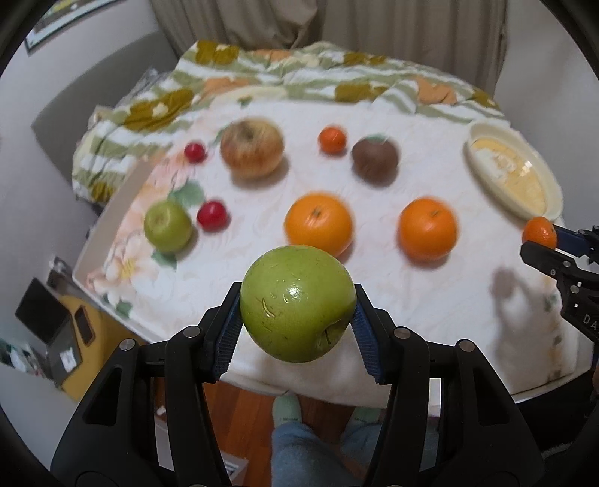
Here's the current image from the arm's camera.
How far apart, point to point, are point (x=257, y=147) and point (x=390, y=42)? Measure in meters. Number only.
1.377
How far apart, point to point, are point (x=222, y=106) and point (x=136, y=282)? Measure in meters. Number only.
0.346
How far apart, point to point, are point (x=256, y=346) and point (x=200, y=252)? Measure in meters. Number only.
0.112
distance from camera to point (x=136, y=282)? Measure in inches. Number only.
8.2
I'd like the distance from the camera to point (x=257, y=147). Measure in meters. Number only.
0.221
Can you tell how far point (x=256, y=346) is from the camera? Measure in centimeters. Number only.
16.4
